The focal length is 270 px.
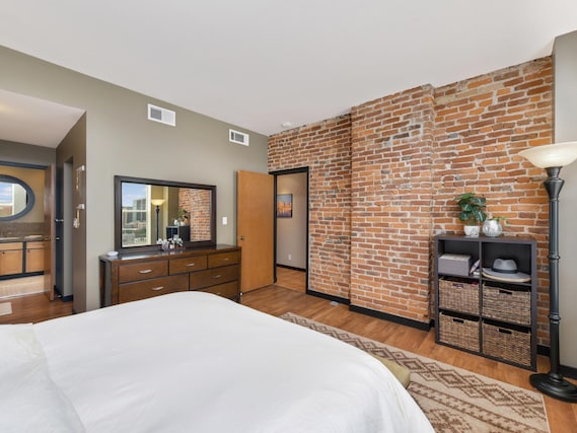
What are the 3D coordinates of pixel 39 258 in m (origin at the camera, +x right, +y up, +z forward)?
(-5.14, -0.86, 5.57)

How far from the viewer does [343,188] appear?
4.03m

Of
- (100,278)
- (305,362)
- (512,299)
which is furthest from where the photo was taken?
(100,278)

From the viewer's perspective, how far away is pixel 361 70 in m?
2.75

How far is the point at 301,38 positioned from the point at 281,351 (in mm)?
2363

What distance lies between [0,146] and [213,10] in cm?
445

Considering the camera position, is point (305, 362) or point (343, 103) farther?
point (343, 103)

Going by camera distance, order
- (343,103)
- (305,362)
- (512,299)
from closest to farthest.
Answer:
(305,362)
(512,299)
(343,103)

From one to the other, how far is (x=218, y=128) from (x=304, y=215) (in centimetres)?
279

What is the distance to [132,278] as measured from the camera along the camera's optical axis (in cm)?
283

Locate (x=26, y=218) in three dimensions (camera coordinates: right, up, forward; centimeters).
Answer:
(-546, -4, 564)

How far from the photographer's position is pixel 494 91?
9.03 ft

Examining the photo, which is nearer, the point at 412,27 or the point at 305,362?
the point at 305,362

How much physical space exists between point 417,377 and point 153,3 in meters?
3.45

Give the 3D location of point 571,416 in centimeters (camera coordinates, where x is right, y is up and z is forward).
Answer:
(187, -132, 175)

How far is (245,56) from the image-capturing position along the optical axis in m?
2.51

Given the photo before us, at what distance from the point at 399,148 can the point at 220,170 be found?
263 centimetres

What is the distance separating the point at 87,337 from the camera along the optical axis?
4.24ft

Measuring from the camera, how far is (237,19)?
2.05 meters

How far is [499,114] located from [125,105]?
4.14m

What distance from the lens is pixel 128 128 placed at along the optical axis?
3.23 metres

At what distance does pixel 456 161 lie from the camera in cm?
298

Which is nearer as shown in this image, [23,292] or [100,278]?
[100,278]
